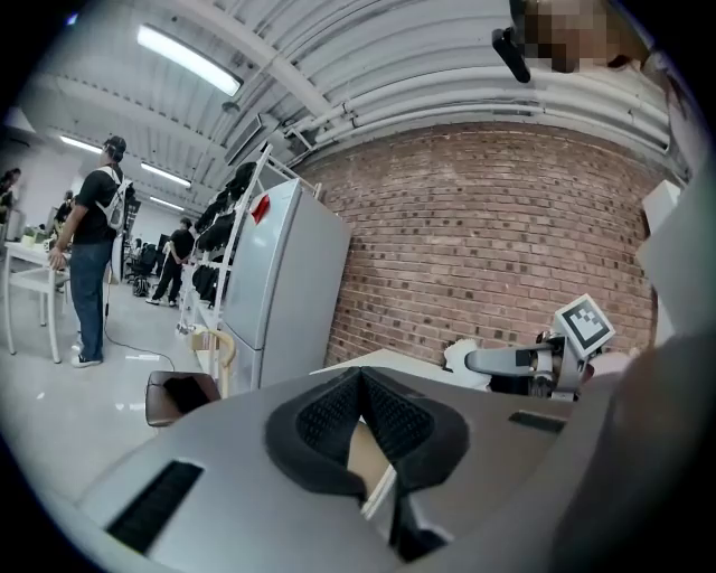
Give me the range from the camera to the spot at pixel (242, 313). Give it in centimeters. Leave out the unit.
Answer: 76.7
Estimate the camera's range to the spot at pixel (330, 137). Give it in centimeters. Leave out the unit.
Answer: 132.9
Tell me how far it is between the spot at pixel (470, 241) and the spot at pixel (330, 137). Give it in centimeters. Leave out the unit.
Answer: 159.3
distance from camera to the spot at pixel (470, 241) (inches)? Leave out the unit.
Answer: 32.8
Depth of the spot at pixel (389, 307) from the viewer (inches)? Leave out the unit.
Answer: 40.3
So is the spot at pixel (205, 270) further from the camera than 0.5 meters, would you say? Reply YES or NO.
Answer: YES
